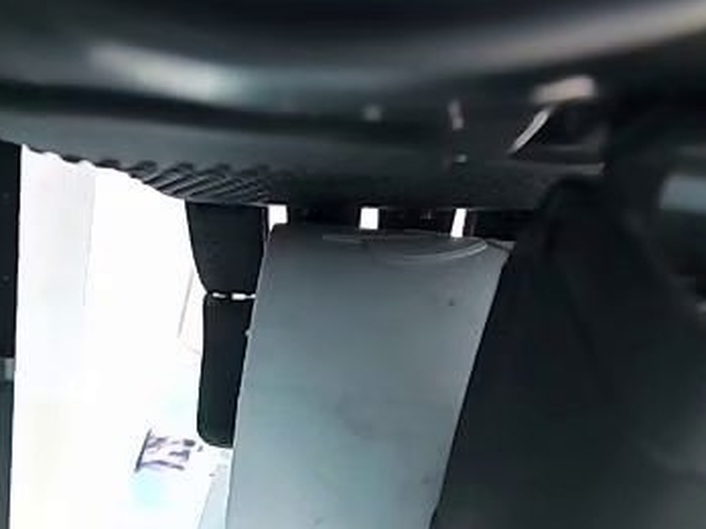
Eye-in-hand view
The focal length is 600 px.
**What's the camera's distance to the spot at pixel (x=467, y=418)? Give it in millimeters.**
70 millimeters

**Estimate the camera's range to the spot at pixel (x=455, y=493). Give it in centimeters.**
7.1 centimeters

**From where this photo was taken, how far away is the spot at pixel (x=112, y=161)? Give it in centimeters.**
7.1 centimeters

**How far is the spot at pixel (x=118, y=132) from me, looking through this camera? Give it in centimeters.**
6.2 centimeters

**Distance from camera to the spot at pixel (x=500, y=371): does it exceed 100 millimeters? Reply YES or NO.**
NO

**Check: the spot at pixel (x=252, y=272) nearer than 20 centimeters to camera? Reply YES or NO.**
YES

